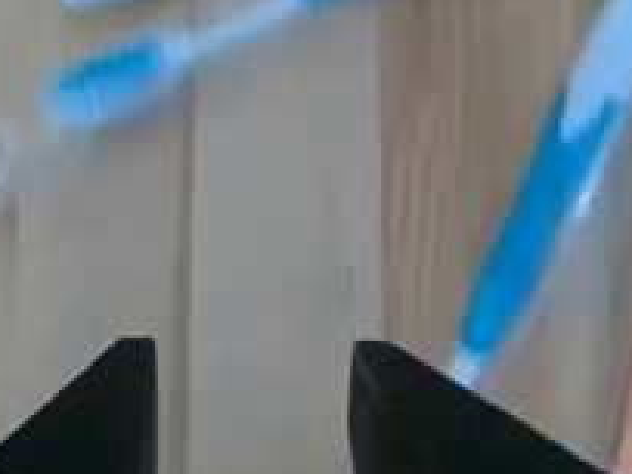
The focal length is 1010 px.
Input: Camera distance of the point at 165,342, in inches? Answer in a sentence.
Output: The point at 165,342 lies at roughly 9.2 inches from the camera.
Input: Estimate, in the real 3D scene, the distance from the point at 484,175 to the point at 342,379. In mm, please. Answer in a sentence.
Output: The real-world distance between the point at 484,175 and the point at 342,379 is approximately 56 millimetres.
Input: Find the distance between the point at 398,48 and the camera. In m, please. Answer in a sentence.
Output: The distance from the camera to the point at 398,48 is 0.239 metres.
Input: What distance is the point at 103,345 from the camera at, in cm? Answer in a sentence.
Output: From where the picture was taken, the point at 103,345 is about 23.4 centimetres away.
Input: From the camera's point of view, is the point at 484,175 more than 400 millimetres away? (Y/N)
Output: N
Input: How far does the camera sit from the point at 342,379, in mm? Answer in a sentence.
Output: Measured from the camera, the point at 342,379 is 229 millimetres away.
